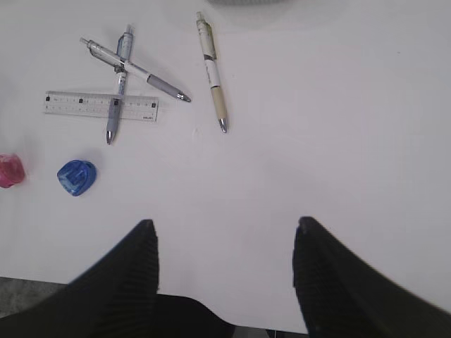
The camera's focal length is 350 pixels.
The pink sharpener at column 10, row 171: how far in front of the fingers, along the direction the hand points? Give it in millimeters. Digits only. 286
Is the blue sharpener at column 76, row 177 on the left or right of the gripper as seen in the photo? left
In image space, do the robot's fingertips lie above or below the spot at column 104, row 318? Above.
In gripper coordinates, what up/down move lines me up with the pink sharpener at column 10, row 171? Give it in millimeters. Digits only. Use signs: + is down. 120
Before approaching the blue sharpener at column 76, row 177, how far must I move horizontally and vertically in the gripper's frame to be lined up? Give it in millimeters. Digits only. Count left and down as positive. (171, 122)
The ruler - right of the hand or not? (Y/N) N.
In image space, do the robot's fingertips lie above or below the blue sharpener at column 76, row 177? Below.
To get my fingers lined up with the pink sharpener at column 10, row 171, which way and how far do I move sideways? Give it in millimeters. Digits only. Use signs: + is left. 254
